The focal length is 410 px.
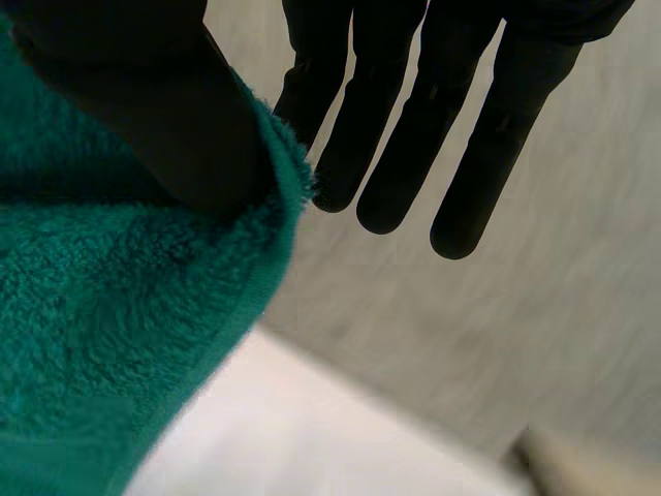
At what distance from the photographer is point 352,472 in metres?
0.424

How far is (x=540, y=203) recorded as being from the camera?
61.0cm

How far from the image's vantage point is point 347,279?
665 millimetres

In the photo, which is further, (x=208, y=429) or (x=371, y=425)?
(x=371, y=425)

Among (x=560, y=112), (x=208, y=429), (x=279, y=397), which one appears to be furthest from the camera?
(x=560, y=112)

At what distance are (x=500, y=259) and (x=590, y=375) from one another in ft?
0.715

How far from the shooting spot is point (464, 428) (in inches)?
25.31

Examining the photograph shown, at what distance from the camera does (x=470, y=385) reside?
0.638m

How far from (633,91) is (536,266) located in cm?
28.4

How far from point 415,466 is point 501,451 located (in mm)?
216

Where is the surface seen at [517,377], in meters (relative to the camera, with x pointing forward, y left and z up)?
(0.626, -0.296, -0.206)

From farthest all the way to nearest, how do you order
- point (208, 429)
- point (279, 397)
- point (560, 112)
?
1. point (560, 112)
2. point (279, 397)
3. point (208, 429)

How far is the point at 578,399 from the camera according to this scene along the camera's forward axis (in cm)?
61.1

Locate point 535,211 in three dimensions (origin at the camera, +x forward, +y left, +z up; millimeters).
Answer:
(612, -315, 50)

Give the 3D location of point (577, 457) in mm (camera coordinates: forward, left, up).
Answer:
(294, -183, -155)

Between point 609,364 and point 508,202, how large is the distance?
0.284 metres

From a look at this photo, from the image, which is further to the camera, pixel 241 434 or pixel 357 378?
pixel 357 378

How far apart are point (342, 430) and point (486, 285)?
1.021ft

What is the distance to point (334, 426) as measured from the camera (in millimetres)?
492

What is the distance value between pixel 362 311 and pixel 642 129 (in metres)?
0.490

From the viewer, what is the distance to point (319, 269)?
2.204 feet

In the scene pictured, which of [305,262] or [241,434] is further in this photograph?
[305,262]

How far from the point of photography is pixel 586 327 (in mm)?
605
